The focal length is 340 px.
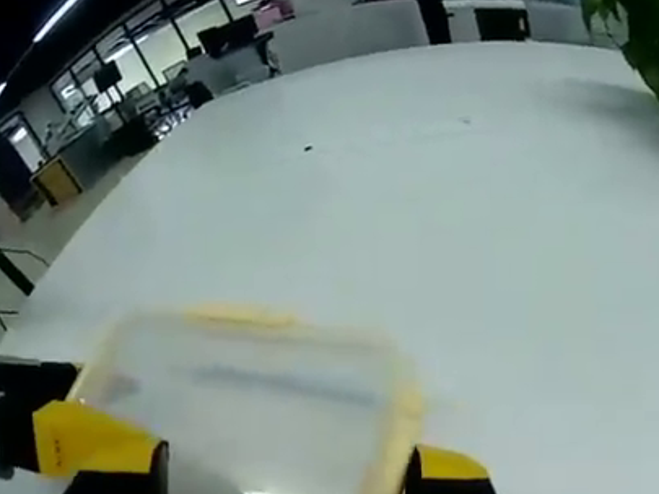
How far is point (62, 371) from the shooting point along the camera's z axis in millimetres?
149

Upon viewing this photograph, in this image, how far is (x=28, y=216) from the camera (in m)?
3.58

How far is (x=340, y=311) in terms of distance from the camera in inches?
9.76

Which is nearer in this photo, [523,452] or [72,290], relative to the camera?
[523,452]

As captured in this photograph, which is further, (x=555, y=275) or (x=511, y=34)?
(x=511, y=34)

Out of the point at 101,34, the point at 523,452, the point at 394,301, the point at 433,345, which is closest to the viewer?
the point at 523,452

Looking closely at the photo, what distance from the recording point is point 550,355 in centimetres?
17.5

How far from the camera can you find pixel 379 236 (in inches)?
11.71

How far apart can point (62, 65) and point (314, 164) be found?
213.52 inches

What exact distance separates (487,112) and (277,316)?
414 millimetres

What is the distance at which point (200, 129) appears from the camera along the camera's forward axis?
0.80 m

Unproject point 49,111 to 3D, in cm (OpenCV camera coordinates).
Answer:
(-411.7, -226.1, 363.9)

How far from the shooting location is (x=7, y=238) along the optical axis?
3.09 meters

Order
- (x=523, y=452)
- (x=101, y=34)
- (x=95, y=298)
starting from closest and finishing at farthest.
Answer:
(x=523, y=452), (x=95, y=298), (x=101, y=34)

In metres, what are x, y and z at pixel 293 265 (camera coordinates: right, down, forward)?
(-0.031, 0.016, 0.299)

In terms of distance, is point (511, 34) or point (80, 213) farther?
point (80, 213)

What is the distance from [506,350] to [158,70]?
4858mm

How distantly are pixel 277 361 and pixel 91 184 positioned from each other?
4.53 meters

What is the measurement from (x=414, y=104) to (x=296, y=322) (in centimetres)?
42.8

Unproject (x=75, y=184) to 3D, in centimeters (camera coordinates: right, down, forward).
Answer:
(-313.5, -88.8, 341.0)

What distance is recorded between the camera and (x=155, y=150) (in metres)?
0.81

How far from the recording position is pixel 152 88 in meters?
3.75

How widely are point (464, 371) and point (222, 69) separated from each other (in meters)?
2.43
